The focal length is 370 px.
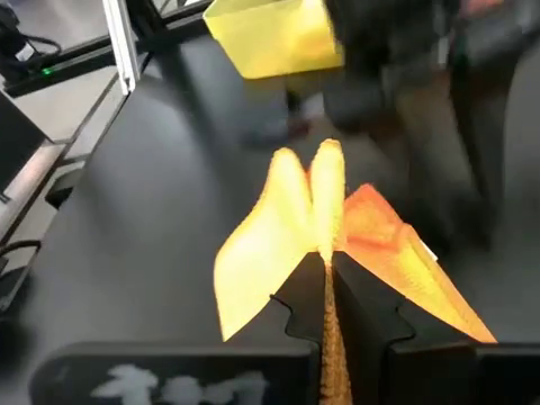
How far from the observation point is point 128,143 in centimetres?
36.5

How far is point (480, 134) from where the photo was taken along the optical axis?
0.522ft

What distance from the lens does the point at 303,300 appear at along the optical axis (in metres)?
0.07

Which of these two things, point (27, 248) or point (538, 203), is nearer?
point (538, 203)

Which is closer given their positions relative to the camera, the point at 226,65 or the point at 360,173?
the point at 360,173

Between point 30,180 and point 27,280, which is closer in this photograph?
point 27,280

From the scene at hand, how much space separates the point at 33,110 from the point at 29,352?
337.6 cm

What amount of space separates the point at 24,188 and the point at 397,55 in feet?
8.39

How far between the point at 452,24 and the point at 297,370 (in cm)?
17.1

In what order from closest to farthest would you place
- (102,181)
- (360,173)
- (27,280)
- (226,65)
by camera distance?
(360,173) → (27,280) → (102,181) → (226,65)

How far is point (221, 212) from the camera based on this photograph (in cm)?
25.5

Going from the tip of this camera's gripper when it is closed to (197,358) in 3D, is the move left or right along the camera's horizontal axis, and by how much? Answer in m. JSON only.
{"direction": "left", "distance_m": 0.023}

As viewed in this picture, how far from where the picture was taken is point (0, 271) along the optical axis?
0.917 ft

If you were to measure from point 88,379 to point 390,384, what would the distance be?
0.143ft

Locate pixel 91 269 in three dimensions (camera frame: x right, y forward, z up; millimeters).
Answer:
(-126, 265, -48)

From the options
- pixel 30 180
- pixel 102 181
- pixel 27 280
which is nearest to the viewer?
pixel 27 280

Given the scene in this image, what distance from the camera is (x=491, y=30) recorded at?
0.14m

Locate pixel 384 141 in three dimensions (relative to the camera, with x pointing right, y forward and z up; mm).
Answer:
(77, 241, 41)

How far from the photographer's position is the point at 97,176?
34.7 cm

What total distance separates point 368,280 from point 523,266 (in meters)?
0.12

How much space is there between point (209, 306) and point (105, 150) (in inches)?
9.41

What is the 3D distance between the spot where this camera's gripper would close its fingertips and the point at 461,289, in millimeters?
93

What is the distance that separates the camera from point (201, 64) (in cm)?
42.6

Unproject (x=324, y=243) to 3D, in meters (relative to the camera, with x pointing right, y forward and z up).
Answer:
(0.017, 0.113, -0.013)

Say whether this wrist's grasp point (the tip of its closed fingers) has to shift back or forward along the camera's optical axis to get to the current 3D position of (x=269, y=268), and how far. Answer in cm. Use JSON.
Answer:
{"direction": "forward", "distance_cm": 2.9}

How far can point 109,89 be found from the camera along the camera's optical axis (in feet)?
9.04

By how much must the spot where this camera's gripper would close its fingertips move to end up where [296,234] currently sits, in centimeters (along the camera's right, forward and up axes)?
(-0.7, 2.1, 0.8)
